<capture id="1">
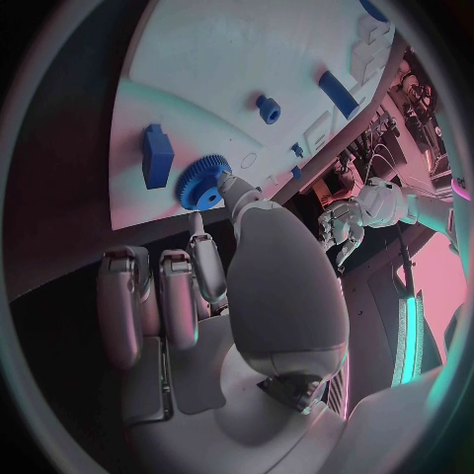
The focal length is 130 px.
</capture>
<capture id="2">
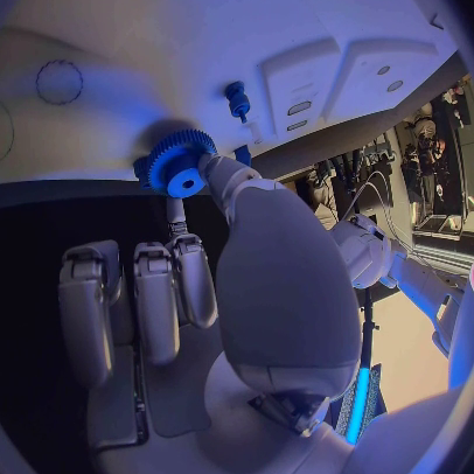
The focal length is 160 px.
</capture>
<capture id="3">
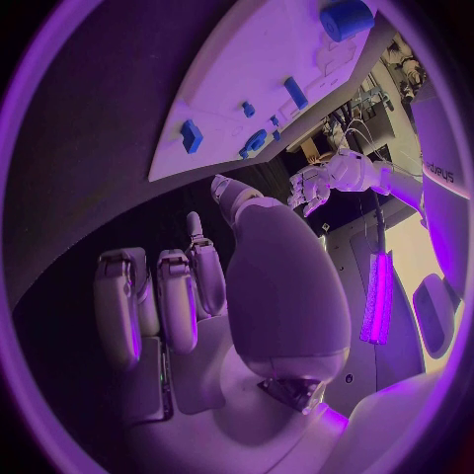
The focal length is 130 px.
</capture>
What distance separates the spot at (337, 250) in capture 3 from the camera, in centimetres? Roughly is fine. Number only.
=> 202
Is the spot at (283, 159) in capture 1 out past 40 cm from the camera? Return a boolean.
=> false
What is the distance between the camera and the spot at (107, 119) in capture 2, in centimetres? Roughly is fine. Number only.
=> 6
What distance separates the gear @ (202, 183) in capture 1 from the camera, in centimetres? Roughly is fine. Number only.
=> 12
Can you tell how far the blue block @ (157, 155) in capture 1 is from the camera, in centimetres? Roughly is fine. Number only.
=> 5
